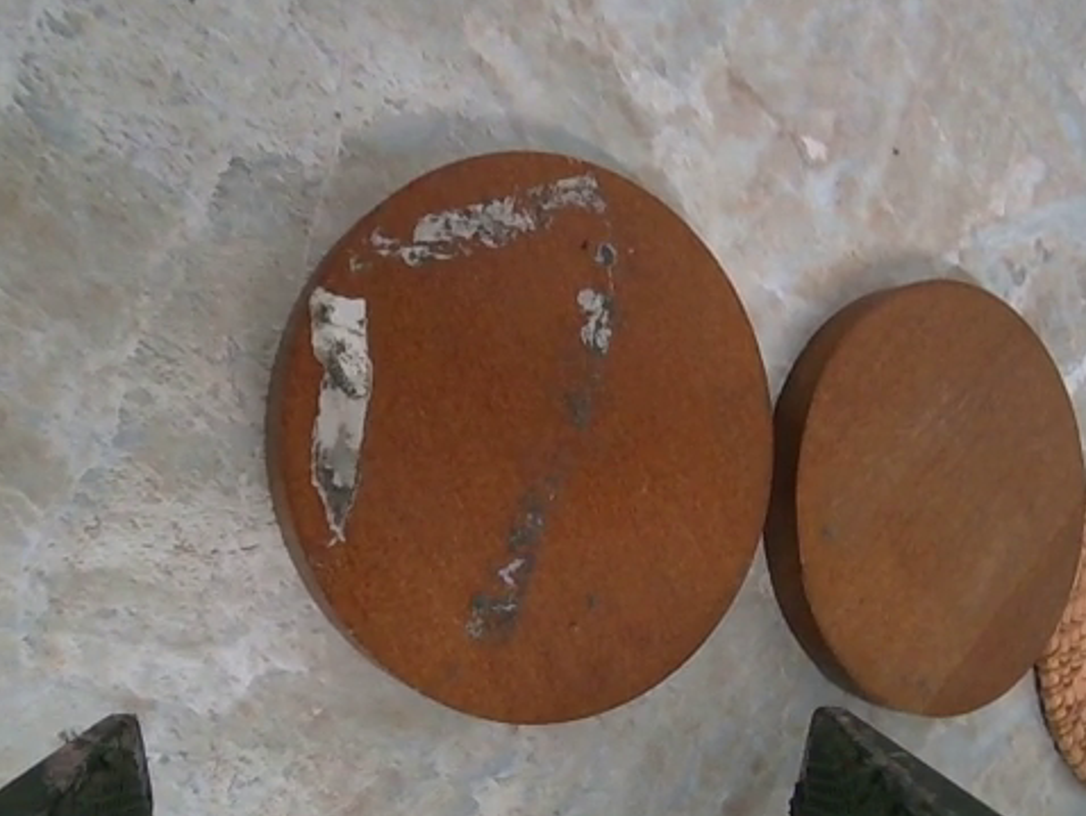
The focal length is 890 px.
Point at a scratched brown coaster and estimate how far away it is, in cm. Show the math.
Position in the image: (521, 410)
Edge pixels: (519, 153), (519, 721)
Size in the image = 721 − 153 = 568 px
Physical size ≈ 10.7 cm
Distance = focal length × physical size ÷ size in the image = 890 × 10.7 ÷ 568 = 16.8 cm
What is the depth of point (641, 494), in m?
0.179
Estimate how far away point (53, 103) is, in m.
0.145
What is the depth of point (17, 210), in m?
0.142
